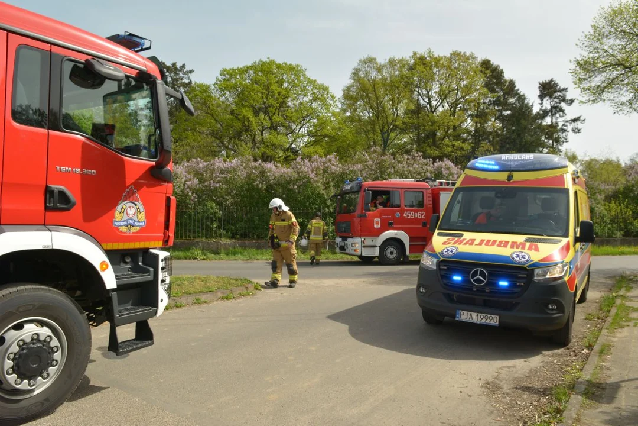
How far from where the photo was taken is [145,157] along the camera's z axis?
4.58 m

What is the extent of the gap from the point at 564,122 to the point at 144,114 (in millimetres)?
57531

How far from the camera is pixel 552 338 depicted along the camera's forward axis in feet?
19.8

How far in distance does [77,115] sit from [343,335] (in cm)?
409

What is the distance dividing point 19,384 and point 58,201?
1.38m

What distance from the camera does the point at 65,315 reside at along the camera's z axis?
145 inches

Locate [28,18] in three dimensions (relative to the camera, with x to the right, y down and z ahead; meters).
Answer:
(-2.27, -1.52, 3.70)

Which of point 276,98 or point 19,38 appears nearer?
point 19,38

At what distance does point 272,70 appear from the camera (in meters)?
34.6

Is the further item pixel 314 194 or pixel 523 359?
pixel 314 194

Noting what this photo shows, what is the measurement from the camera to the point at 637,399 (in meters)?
4.15

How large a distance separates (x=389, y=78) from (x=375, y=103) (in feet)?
8.20

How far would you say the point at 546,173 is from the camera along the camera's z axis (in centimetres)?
680

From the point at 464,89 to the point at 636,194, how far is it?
57.6 feet

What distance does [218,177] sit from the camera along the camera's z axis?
20656mm

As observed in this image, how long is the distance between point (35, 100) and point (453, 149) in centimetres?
3976

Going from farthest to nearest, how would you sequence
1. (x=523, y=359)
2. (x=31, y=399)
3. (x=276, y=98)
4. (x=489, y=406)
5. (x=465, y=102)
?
1. (x=465, y=102)
2. (x=276, y=98)
3. (x=523, y=359)
4. (x=489, y=406)
5. (x=31, y=399)

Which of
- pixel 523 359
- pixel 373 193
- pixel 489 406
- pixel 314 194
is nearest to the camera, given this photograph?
pixel 489 406

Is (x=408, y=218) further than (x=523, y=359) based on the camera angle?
Yes

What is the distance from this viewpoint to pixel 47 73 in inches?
150

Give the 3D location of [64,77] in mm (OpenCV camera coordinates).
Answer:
(-2119, -1122, 3932)

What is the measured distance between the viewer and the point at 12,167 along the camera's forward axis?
352 cm

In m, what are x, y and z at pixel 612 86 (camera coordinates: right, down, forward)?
(9.54, -4.10, 15.38)
